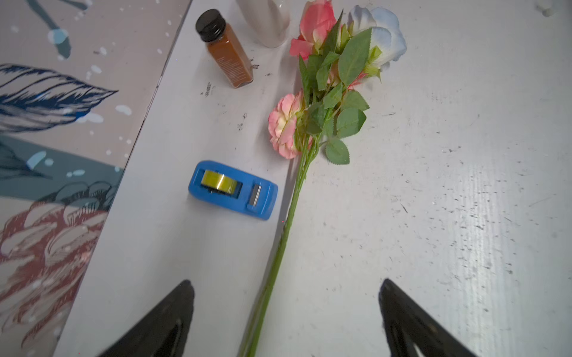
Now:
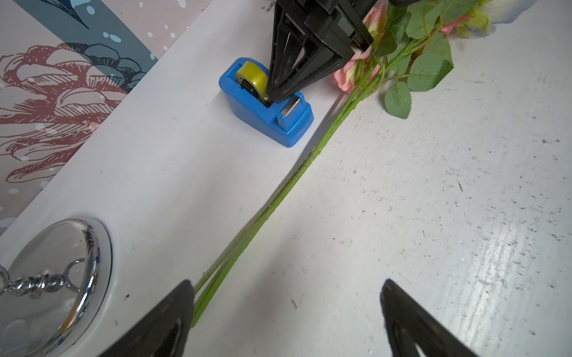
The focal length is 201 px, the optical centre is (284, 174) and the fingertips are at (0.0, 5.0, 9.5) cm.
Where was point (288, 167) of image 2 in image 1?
[271, 238]
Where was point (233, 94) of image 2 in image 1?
[204, 198]
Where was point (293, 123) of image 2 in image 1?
[262, 205]
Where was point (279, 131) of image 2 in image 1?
[254, 214]
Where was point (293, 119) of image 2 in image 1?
[262, 202]
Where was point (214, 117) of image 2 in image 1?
[194, 212]
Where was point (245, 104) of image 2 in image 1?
[216, 202]
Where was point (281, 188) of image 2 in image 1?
[272, 260]
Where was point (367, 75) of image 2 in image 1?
[305, 145]
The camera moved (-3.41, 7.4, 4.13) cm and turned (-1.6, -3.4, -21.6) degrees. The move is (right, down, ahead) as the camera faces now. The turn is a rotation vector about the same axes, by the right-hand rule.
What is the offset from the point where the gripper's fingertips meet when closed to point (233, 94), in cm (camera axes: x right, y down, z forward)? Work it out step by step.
Same point in image 1: (204, 198)
Lens distortion: small, but non-square pixels can throw off triangulation
Estimated depth ≈ 23.8 cm
Right of the camera ≈ -6.1 cm
Down from the camera ≈ -8.9 cm
Offset = (right, down, depth) - fingertips = (-6.1, -8.9, 23.8) - (0.0, 5.0, 9.5) = (-6.1, -13.9, 14.3) cm
Would the fingertips close on that exact spot? no
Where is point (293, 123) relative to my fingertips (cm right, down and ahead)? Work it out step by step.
Same point in image 1: (262, 205)
Lens distortion: small, but non-square pixels can throw off triangulation
Estimated depth ≈ 22.8 cm
Right of the camera ≈ 0.9 cm
Down from the camera ≈ -5.4 cm
Offset = (right, down, depth) - fingertips = (0.9, -5.4, 22.8) - (0.0, 5.0, 9.5) = (0.9, -10.4, 13.3) cm
Would the fingertips close on that exact spot? no
